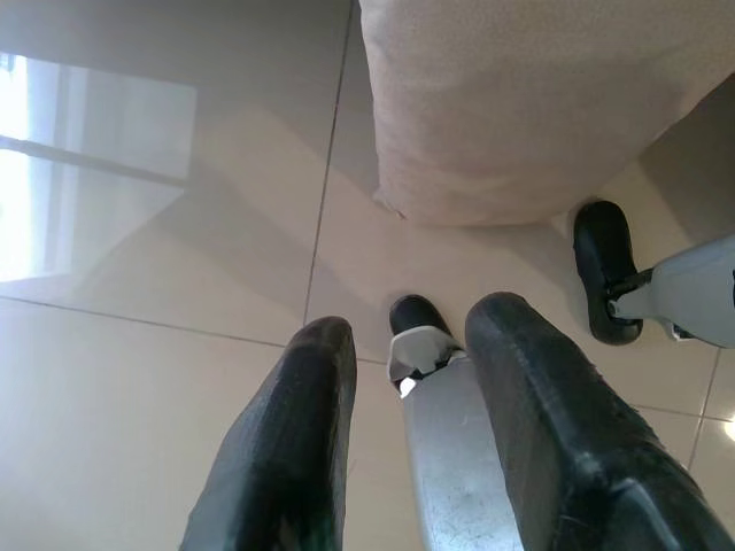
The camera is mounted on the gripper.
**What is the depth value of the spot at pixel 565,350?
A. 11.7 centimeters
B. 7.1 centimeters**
B

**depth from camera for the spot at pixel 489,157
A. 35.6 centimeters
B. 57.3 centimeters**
A

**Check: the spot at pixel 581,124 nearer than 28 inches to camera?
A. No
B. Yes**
B

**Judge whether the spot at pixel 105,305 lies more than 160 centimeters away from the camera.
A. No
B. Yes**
A

